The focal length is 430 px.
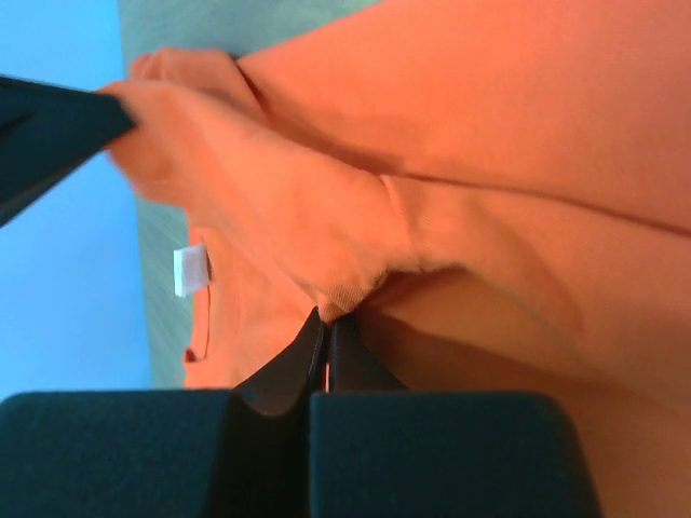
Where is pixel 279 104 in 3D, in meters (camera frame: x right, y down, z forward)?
(-0.025, -0.057, 0.154)

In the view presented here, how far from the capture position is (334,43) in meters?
0.13

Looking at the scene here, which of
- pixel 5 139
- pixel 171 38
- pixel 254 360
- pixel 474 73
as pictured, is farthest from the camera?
pixel 171 38

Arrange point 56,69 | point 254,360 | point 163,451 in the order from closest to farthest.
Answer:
point 163,451 < point 254,360 < point 56,69

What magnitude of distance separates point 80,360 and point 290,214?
501 millimetres

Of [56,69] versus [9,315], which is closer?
[56,69]

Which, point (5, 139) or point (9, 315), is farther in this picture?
point (9, 315)

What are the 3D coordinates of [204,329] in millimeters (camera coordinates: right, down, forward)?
(-93, 44, 275)

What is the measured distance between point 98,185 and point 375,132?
1.441 feet

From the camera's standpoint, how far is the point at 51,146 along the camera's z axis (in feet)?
0.53

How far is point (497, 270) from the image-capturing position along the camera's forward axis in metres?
0.09

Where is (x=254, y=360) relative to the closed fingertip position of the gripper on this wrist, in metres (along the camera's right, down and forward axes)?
(-0.041, 0.030, 0.063)

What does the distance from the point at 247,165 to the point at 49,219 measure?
0.41 metres

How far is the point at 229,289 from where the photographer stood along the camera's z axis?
9.10 inches

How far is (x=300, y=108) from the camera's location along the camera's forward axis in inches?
5.69

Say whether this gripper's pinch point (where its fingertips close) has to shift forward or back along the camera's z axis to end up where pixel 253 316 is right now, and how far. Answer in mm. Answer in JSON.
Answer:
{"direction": "forward", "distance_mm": 60}

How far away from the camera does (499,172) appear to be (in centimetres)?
9.4

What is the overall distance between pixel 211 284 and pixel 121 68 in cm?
32.1

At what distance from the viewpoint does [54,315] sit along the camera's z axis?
0.47 m

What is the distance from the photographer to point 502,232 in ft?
0.29

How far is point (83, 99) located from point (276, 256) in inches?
4.17

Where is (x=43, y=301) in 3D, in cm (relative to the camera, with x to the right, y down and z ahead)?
(-33.6, 4.4, 46.2)

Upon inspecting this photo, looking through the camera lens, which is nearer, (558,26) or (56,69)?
(558,26)

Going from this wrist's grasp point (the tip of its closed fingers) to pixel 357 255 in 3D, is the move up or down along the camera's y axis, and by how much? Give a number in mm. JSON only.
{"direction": "up", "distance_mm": 21}

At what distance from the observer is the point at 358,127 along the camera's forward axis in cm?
12.6

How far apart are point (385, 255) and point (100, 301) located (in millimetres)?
496

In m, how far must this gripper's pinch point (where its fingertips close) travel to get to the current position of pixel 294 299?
0.03
